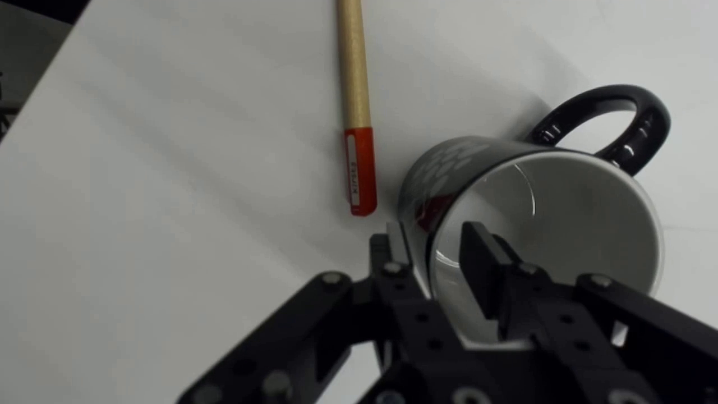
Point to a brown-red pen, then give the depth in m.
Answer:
(357,106), 0.214 m

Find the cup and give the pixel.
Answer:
[561,202]

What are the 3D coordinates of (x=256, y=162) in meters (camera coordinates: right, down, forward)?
(-0.058, -0.023, 0.231)

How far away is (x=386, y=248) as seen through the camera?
0.153 m

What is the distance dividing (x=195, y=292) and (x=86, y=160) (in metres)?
0.096

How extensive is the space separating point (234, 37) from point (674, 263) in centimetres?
28.4

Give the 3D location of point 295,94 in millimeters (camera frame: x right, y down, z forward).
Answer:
(-35, -59, 224)

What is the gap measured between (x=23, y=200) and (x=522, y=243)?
28.5 cm

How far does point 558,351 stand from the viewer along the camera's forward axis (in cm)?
8.8

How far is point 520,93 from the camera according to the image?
0.225 m

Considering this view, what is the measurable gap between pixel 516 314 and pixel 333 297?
0.182 ft

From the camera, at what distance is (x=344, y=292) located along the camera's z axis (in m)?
0.115

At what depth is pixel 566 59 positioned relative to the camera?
0.725 feet

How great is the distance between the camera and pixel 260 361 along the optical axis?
0.090m

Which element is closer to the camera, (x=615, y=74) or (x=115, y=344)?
(x=615, y=74)

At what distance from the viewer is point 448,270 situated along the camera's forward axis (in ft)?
0.788

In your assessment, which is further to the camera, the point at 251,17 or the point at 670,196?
the point at 670,196

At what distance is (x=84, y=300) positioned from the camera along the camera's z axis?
9.75 inches
